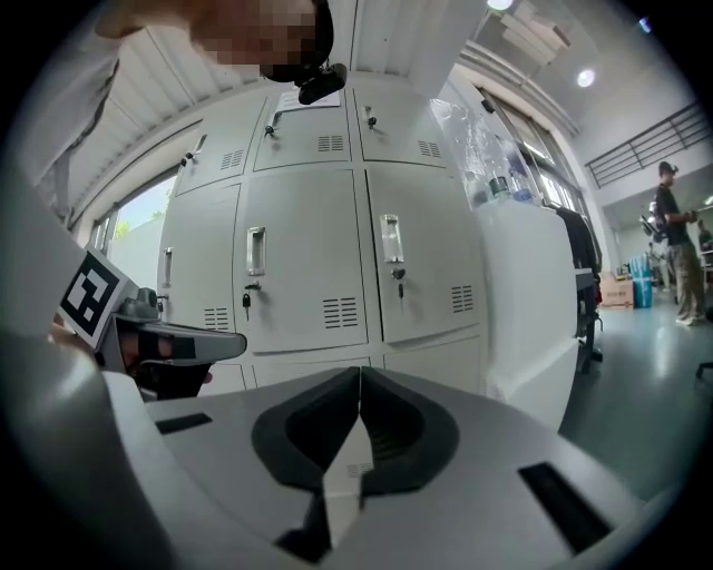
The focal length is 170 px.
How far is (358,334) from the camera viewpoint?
1.130 ft

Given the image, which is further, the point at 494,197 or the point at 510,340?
the point at 494,197

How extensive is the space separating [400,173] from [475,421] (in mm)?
490

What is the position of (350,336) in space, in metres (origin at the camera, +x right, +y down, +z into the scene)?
(-0.019, 0.109, 0.342)

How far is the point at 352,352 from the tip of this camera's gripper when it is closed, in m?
0.250

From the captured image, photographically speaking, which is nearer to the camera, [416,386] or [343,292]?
[416,386]

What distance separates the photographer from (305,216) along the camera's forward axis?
35.2 centimetres

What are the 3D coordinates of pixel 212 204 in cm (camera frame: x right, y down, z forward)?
(-38.7, -21.3, 33.2)

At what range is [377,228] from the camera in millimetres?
359

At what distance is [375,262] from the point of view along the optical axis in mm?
363

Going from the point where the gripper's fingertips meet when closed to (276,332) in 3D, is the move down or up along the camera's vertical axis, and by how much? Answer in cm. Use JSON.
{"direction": "down", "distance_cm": 4.6}

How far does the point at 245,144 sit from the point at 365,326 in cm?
62.1

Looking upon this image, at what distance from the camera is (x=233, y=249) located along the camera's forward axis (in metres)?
0.331

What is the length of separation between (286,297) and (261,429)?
1.039ft

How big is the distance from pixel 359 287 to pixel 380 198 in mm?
218

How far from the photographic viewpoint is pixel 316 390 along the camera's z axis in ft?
0.225

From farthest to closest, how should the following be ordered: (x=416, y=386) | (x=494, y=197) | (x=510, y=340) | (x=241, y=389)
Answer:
(x=494, y=197) → (x=510, y=340) → (x=241, y=389) → (x=416, y=386)

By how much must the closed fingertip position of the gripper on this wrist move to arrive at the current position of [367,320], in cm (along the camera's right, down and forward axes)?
(2.3, 2.1, 24.2)

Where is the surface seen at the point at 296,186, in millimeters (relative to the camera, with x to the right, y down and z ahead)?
(-150, -238, 357)

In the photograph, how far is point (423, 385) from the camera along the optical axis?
0.232ft

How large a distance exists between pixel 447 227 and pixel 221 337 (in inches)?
18.76

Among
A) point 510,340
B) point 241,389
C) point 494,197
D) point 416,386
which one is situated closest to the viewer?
point 416,386

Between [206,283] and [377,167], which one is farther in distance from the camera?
[377,167]

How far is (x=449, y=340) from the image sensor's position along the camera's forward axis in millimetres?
363

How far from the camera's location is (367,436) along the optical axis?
1.061 ft

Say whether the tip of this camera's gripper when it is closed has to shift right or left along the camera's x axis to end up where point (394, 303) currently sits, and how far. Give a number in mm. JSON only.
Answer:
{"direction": "right", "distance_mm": 80}

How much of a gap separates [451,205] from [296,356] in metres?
0.532
